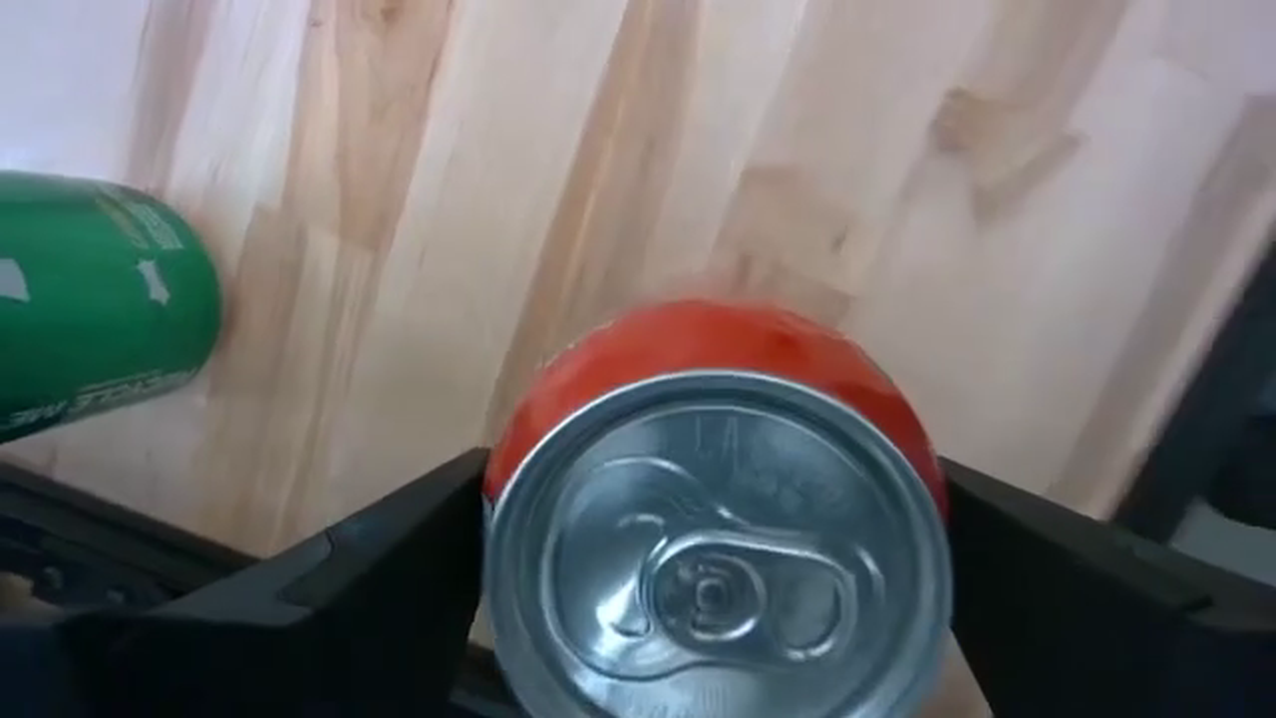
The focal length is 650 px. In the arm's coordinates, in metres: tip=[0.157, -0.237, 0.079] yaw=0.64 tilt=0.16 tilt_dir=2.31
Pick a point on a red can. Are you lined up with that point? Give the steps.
Red can: at (712, 523)
Going straight down, the gripper lands at: (703, 477)
Error right in the picture ≈ -0.002 m
Error up in the picture ≈ 0.006 m, ignoring height (the point only appears below the landing spot because of the viewpoint)
Picture right, in the arm's axes = (cos(yaw), sin(yaw)) = (cos(0.64), sin(0.64)) = (0.802, 0.597)
Picture up, in the arm's axes = (-sin(yaw), cos(yaw)) = (-0.597, 0.802)
Move = error right × picture right + error up × picture up = -0.002 × (0.802, 0.597) + 0.006 × (-0.597, 0.802) = (-0.005, 0.004) m
Goal = tip + move = (0.157, -0.237) + (-0.005, 0.004) = (0.152, -0.233) m
Length of the move = √((-0.005)² + 0.004²) = 0.006 m
Lined up (within 0.02 m)? 0.006 < 0.02, so yes
